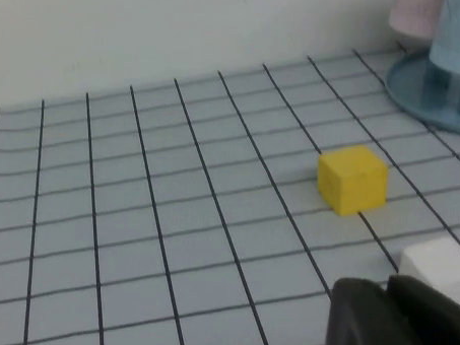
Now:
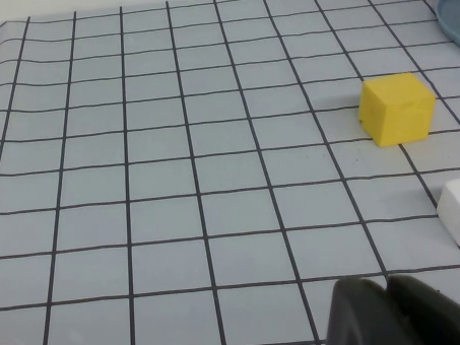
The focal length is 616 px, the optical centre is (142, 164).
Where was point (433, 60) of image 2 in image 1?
[385, 130]
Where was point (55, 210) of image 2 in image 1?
[26, 299]
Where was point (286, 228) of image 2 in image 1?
[255, 302]
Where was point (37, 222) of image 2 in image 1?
[7, 313]
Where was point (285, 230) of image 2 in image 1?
[254, 305]
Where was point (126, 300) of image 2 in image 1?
out of view
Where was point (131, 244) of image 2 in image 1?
[103, 329]
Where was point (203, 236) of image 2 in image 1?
[174, 316]
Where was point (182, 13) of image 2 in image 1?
[146, 97]
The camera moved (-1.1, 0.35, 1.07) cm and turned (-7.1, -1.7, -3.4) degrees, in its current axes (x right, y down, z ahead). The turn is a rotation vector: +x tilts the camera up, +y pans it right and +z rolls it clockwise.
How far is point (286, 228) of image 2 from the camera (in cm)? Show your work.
In image 1: (255, 302)
Lens distortion: small
Without the rotation = (255, 302) rotated by (7.1, 1.7, 3.4) degrees = (265, 231)
Shift in x = 265 - 286 = -21 px
Pixels from centre = 265 - 142 = 123 px
Depth = (focal length * move right - pixels from centre * move ahead) / shift = (616 * (-1.1) - 123 * 1.07) / (-21) = (-677.6 - 131.61) / (-21) = -809.21 / (-21) = 38.5 cm
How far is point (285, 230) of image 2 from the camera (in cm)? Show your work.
In image 1: (254, 305)
Lens distortion: small
Without the rotation = (254, 305) rotated by (7.1, 1.7, 3.4) degrees = (264, 234)
Shift in x = 264 - 285 = -21 px
Pixels from centre = 264 - 142 = 122 px
Depth = (focal length * move right - pixels from centre * move ahead) / shift = (616 * (-1.1) - 122 * 1.07) / (-21) = (-677.6 - 130.54) / (-21) = -808.14 / (-21) = 38.5 cm
